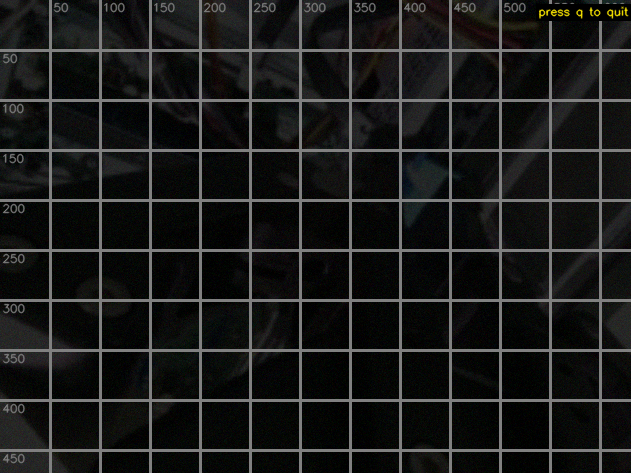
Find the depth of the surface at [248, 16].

30.8 cm.

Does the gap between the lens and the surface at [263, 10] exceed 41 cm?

No.

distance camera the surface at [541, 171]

27.6 cm.

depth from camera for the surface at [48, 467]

6.5 cm.

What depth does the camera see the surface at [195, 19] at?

30.4 cm.

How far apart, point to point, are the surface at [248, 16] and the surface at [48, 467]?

28.1 cm.

